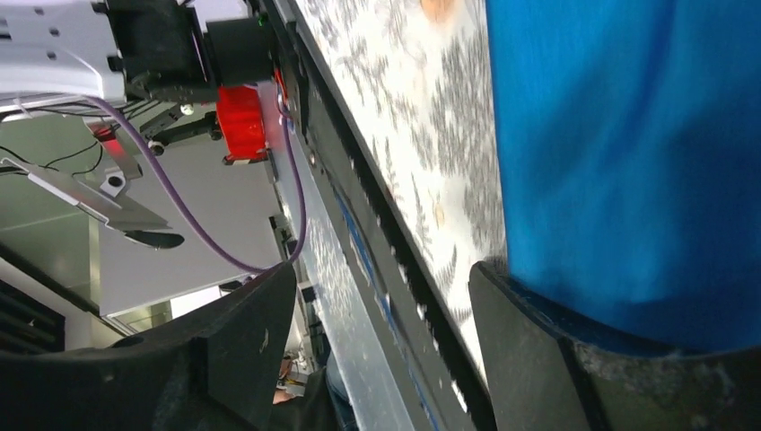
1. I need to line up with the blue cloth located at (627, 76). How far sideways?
right: 4.9 centimeters
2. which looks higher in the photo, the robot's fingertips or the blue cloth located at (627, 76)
the blue cloth located at (627, 76)
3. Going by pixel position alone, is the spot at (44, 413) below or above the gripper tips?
below
